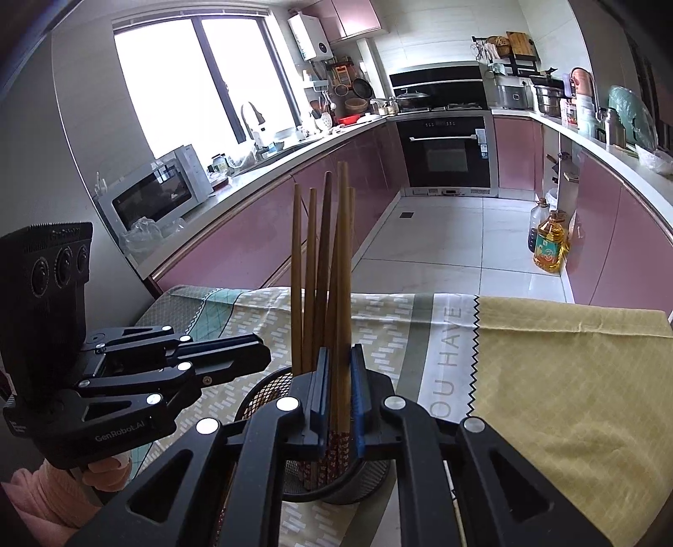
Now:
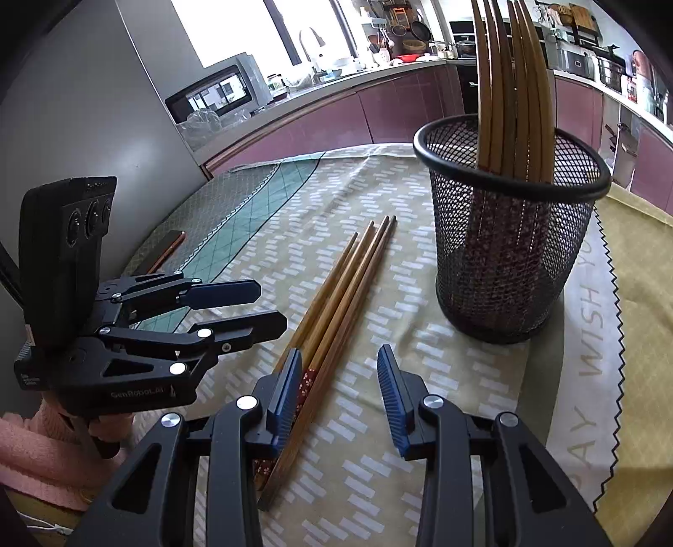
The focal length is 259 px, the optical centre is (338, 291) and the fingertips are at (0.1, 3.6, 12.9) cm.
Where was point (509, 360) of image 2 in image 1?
[340, 516]
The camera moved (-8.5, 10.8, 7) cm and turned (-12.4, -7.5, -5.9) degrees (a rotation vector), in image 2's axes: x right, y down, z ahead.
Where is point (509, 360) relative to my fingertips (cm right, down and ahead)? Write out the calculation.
In image 1: (340, 516)
Lens distortion: too large to triangulate
Depth ≈ 11.3 cm
Right of the camera ≈ 9.2 cm
Down from the camera ≈ 3.7 cm
Offset = (right, down, depth) - fingertips = (9.2, 3.7, 11.3) - (0.1, 3.6, 12.9) = (9.1, 0.1, -1.6) cm
Between the fingers? no
